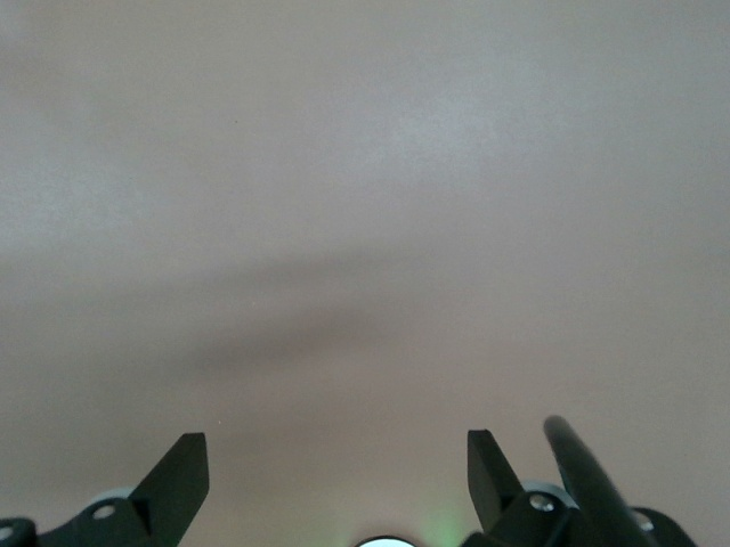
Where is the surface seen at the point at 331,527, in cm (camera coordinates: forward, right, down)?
(70.9, -5.9, 40.8)

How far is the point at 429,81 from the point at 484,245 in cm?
23.3

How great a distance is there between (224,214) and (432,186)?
0.294 m

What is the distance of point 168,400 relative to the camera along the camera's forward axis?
2.207 feet

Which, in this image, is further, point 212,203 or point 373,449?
point 373,449

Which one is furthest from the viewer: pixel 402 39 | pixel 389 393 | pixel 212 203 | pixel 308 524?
pixel 308 524

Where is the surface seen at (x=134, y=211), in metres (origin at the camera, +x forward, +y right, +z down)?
(0.621, -0.331, -0.091)

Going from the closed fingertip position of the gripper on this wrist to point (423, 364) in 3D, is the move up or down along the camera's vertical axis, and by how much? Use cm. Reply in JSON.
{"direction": "down", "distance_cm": 7.2}

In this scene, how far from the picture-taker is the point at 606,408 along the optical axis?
66.1cm

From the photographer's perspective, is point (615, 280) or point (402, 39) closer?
point (402, 39)

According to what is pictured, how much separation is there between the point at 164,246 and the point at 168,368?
0.185m

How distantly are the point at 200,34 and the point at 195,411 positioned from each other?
538 millimetres

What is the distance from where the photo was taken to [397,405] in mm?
667

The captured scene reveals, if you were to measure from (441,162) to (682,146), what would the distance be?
32.2 centimetres

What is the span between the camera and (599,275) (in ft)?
2.044

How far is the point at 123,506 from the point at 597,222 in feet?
2.105

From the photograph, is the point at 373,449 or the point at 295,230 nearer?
the point at 295,230

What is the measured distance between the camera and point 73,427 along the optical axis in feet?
2.244

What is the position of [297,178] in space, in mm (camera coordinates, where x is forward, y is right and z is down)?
(609, -98, -134)

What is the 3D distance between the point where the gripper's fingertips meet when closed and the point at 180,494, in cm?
5.7

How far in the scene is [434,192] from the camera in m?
0.608

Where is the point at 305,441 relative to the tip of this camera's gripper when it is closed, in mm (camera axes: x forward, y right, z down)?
(518, -86, 198)

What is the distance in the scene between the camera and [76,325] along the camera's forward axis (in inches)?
25.75

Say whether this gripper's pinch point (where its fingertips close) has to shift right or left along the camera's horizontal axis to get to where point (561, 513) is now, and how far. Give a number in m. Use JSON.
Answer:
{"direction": "right", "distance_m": 0.059}

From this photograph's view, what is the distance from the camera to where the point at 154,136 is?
602 millimetres

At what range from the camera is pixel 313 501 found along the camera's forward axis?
0.701m

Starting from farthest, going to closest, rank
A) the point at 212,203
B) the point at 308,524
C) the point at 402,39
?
1. the point at 308,524
2. the point at 212,203
3. the point at 402,39
